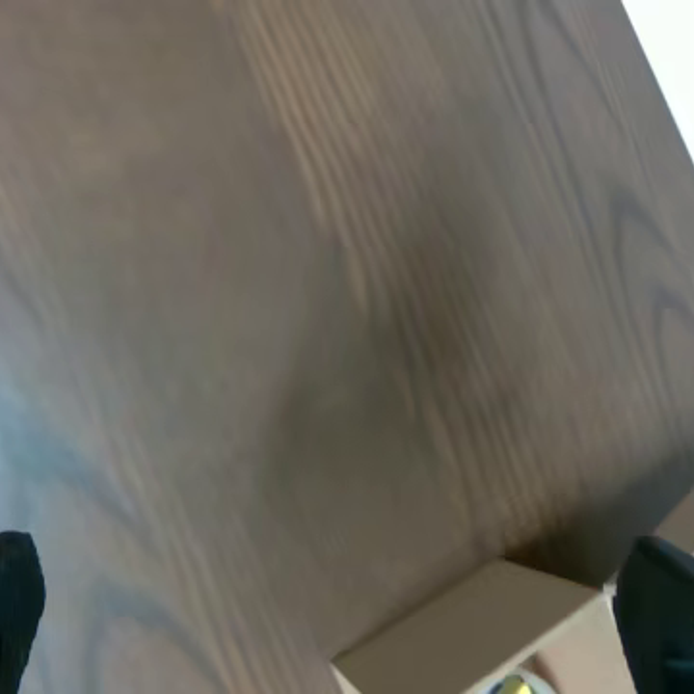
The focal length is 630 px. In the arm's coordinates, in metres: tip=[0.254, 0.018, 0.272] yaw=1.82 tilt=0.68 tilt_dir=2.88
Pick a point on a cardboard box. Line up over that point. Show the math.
Cardboard box: at (515, 615)
Going straight down, the gripper lands at: (137, 464)
Error right in the picture ≈ 0.199 m
Error up in the picture ≈ -0.081 m
Picture right, in the arm's axes = (cos(yaw), sin(yaw)) = (cos(1.82), sin(1.82)) = (-0.247, 0.969)
Picture up, in the arm's axes = (-sin(yaw), cos(yaw)) = (-0.969, -0.247)
Move = error right × picture right + error up × picture up = 0.199 × (-0.247, 0.969) + (-0.081) × (-0.969, -0.247) = (0.029, 0.213) m
New position = tip + move = (0.254, 0.018) + (0.029, 0.213) = (0.283, 0.231) m
Length of the move = √(0.029² + 0.213²) = 0.215 m
Lined up already (within 0.02 m)? 0.215 ≥ 0.02, so no
